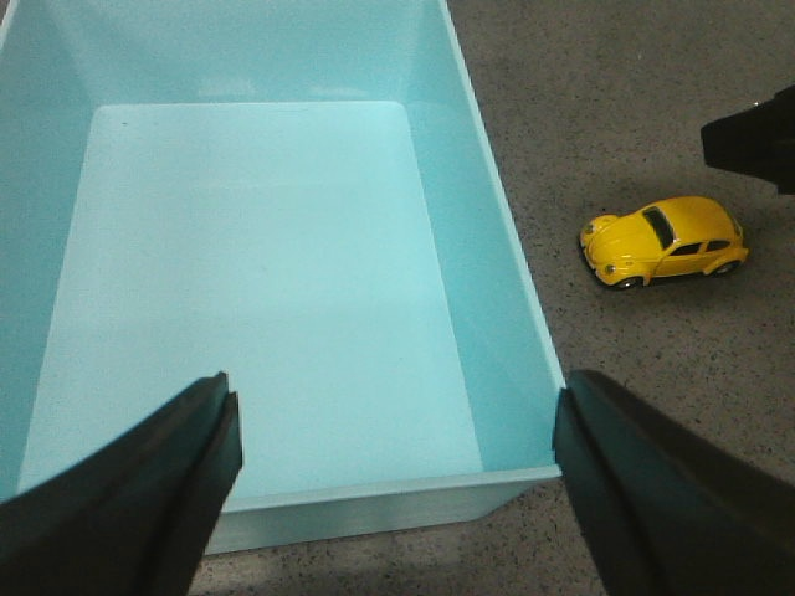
**Question:** Planning a pinch grasp on the yellow beetle: how wide is it? Give it in centimeters.
**Answer:** 4.6cm.

